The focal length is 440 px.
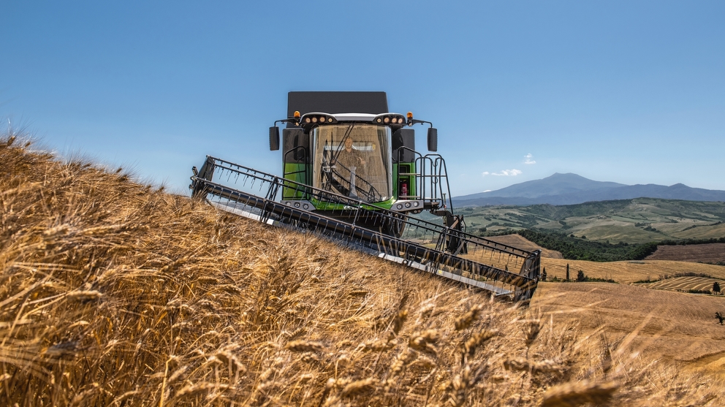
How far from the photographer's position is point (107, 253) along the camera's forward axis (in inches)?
64.2

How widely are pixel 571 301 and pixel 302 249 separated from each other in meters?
2.42

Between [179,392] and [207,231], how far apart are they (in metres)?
2.66

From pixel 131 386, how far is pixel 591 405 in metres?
1.37

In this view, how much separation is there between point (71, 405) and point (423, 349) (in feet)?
3.21

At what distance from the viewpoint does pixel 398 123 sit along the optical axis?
7914 mm

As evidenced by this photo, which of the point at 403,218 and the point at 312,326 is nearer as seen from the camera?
the point at 312,326

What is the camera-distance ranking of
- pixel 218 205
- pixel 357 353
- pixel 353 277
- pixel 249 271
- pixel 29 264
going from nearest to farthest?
pixel 29 264
pixel 357 353
pixel 249 271
pixel 353 277
pixel 218 205

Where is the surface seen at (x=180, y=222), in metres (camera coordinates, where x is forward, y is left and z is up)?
(3.07, 1.28, -0.13)

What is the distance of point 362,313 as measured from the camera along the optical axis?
2619mm

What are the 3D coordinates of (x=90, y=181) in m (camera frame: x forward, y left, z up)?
(3.50, 2.17, 0.18)

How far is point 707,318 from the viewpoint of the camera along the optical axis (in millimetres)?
8680

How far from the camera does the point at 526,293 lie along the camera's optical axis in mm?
5555

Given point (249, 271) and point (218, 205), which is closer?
point (249, 271)

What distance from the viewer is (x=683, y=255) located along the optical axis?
4553 centimetres

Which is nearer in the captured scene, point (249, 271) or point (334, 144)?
point (249, 271)

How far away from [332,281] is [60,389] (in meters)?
2.06

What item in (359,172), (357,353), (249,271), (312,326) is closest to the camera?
(357,353)

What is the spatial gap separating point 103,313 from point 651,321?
8.60m

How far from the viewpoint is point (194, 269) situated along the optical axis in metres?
2.22

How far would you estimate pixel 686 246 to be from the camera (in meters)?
50.5

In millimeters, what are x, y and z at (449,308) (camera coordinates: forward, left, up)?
(1772, -354, -426)

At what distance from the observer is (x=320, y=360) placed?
1.44 m
